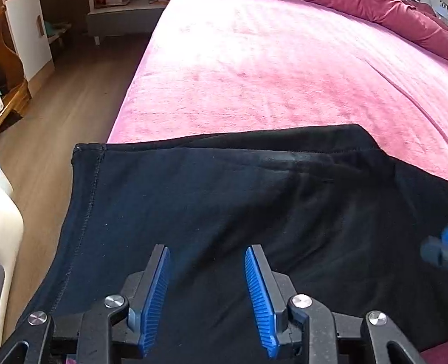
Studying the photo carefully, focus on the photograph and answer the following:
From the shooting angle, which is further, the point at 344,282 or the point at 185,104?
the point at 185,104

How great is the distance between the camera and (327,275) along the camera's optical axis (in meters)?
0.167

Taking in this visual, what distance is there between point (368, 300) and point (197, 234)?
0.134 meters

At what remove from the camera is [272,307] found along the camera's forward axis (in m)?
0.075

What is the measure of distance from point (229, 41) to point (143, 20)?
3.421ft

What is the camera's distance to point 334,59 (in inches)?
16.14

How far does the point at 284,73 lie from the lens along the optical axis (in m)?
0.343

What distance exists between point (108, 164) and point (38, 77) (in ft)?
3.922

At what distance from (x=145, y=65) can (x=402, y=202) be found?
1.193ft

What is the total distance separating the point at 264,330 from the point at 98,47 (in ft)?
5.281

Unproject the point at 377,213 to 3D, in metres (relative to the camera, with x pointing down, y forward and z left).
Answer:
(0.028, 0.200, -0.134)

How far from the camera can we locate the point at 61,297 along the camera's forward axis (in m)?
0.136

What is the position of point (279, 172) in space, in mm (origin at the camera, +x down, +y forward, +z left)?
(-8, 202, -44)

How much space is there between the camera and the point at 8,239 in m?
0.421

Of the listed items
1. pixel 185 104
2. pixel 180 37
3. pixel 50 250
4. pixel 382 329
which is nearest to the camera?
pixel 382 329

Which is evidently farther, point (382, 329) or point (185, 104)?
point (185, 104)

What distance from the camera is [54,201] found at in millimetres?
638

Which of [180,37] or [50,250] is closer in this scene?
[180,37]

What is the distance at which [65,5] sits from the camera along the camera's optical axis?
120.0cm

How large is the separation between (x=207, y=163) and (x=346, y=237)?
12.3cm

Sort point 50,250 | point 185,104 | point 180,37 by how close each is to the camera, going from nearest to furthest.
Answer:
point 185,104, point 180,37, point 50,250

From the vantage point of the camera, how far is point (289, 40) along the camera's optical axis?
17.31 inches

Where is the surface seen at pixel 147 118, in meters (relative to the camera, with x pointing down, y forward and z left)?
(-0.068, 0.267, 0.081)
